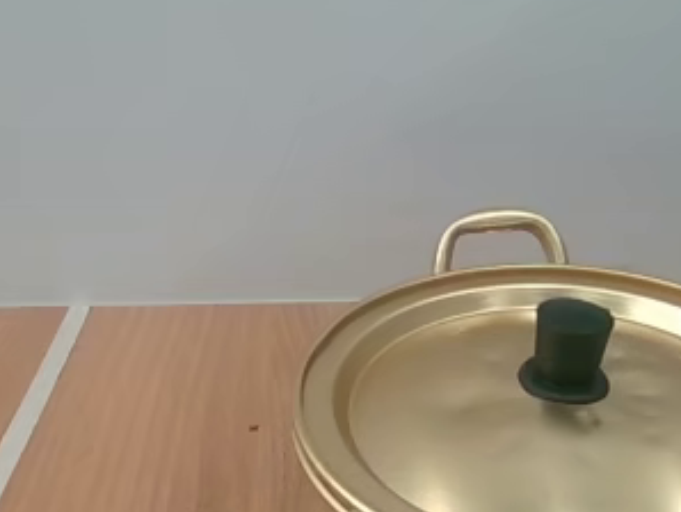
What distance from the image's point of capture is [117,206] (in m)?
0.467

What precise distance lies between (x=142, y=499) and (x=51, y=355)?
0.130 metres

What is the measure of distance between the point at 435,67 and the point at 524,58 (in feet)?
0.138

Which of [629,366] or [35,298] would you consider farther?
[35,298]

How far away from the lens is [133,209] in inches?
18.41

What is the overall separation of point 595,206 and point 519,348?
0.194 m

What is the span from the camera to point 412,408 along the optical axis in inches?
10.67

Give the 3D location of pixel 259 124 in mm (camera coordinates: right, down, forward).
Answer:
(-40, -64, 446)

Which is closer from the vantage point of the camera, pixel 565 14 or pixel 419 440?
pixel 419 440

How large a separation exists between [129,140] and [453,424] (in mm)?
258

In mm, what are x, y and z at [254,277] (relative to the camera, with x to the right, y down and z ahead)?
(-47, 12, 487)

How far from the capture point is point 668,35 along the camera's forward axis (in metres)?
0.426

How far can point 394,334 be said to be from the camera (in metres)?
0.320

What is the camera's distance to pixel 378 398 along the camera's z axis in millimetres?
280

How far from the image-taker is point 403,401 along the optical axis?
0.902ft

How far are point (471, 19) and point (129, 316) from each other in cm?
23.2

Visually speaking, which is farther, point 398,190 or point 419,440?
point 398,190

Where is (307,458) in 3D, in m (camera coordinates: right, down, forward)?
(-0.010, 0.058, 0.252)

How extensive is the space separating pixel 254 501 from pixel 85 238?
20.0 centimetres

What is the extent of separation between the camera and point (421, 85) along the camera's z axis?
43.8cm

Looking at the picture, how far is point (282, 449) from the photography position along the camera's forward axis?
0.370 m
